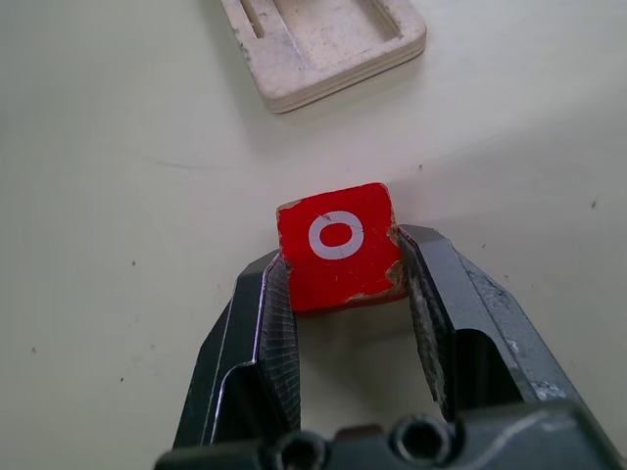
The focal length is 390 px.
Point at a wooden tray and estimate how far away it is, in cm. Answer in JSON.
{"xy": [308, 49], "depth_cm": 13.7}
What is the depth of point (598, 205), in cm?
10.6
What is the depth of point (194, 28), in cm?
16.0
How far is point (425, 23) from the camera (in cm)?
13.9
